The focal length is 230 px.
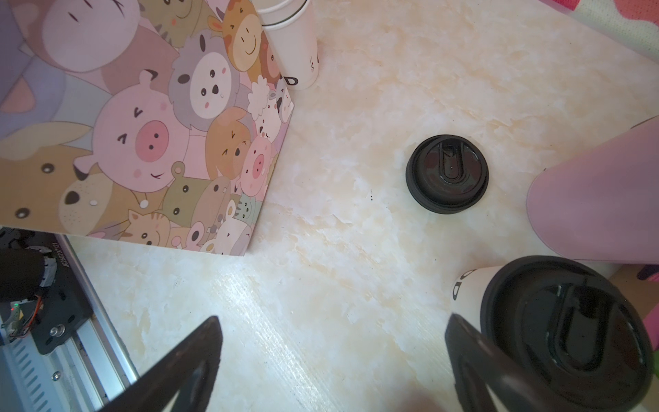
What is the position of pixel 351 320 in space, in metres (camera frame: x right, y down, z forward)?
(0.023, 0.131, 0.265)

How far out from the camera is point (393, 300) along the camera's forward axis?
0.265 metres

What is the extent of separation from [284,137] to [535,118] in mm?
329

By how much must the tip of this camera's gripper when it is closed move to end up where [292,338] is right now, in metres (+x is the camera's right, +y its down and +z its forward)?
(-0.046, 0.101, 0.173)

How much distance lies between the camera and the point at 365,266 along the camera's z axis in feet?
0.909

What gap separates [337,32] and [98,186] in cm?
35.7

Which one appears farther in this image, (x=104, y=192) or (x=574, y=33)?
(x=574, y=33)

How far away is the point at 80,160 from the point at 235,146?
0.386ft

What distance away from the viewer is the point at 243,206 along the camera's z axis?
259 millimetres

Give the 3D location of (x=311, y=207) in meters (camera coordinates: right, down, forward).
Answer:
(-0.025, 0.010, 0.300)

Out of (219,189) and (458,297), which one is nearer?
(219,189)

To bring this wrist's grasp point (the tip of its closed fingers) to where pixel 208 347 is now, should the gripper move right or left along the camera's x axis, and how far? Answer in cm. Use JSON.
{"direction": "left", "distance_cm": 4.8}

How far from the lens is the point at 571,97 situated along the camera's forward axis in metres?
0.294

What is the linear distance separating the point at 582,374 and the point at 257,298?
27.9cm

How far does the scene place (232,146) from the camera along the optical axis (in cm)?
21.9

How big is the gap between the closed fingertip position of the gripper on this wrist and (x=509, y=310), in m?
0.127

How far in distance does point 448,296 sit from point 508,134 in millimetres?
205

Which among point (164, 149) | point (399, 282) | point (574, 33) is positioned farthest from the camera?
point (574, 33)

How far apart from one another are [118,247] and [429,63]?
498 mm

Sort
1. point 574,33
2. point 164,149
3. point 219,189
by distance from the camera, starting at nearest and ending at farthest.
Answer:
point 164,149 < point 219,189 < point 574,33

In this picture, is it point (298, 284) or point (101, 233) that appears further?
point (298, 284)

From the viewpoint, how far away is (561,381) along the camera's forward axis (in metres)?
0.137

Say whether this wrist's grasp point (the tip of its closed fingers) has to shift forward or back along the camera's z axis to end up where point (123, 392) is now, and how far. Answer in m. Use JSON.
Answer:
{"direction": "back", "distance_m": 0.033}

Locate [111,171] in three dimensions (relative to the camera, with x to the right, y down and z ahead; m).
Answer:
(-0.121, -0.014, 0.127)

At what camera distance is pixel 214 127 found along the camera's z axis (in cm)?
19.1

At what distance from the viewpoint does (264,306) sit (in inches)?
11.00

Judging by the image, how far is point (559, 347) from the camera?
137 millimetres
